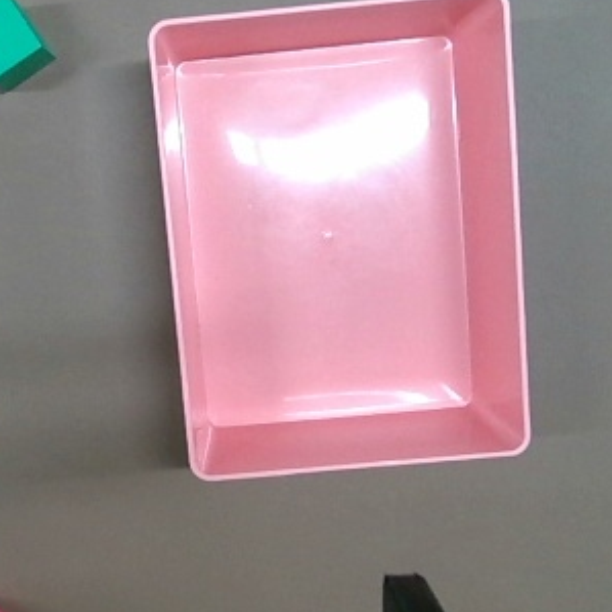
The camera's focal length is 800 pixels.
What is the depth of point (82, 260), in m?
0.652
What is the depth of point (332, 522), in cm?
67.0
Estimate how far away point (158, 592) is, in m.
0.684
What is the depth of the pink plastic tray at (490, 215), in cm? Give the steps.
Real span ≈ 32.7 cm
Edges: (327, 6), (365, 467)
Span in pixels = √((365 - 327)² + (467 - 6)²) = 463 px
Depth = focal length · real span / span in pixels = 800 · 32.7 / 463 = 56.5 cm
